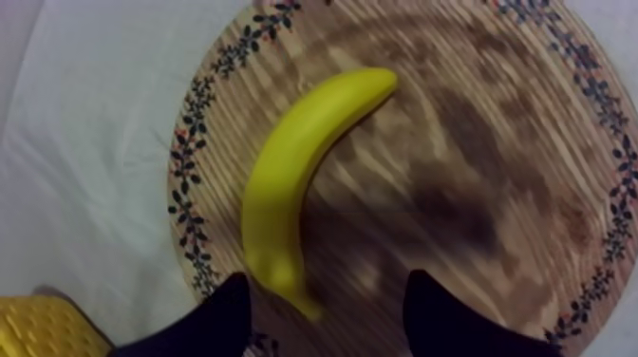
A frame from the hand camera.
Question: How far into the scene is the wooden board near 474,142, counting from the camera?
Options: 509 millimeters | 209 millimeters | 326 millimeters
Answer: 209 millimeters

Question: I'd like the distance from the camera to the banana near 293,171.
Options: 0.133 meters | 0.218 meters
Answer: 0.218 meters

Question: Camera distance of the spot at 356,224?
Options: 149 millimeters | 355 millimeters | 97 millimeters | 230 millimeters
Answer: 230 millimeters

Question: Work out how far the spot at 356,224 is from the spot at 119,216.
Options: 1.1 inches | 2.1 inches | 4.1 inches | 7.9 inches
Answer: 7.9 inches

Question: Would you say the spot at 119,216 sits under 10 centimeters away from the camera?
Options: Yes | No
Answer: No

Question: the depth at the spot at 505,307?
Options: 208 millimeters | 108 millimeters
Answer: 208 millimeters

